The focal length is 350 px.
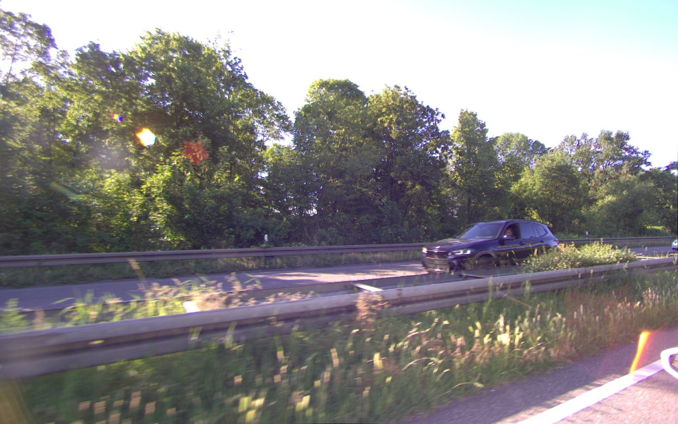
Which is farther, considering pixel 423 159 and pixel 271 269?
pixel 423 159

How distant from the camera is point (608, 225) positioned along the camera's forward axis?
1310 inches

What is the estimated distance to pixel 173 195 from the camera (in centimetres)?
1499

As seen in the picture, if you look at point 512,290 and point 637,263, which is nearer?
point 512,290

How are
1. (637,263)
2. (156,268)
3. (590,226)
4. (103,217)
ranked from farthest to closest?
1. (590,226)
2. (103,217)
3. (156,268)
4. (637,263)

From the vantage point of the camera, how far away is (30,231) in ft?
40.1

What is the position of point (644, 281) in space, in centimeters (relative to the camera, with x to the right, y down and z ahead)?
(531, 112, 610)

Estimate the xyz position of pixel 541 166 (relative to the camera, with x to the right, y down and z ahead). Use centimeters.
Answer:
(3141, -719, 5461)

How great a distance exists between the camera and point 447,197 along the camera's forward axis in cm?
6225

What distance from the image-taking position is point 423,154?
21.4 meters

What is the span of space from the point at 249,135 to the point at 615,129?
191 ft

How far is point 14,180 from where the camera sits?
12.6m

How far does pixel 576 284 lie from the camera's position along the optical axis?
5.71 meters

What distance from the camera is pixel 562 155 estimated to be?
5990cm

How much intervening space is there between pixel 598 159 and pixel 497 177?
144 ft

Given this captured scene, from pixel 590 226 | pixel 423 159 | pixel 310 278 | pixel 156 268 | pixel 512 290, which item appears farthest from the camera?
pixel 590 226

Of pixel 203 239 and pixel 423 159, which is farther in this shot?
pixel 423 159

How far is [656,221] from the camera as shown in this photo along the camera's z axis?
146ft

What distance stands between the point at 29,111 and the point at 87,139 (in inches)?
191

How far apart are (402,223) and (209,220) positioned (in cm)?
1085

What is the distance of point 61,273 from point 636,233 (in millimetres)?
43038

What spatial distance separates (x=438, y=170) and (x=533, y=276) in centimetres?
1770

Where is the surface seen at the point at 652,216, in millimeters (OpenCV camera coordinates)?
(41134, 266, 46081)
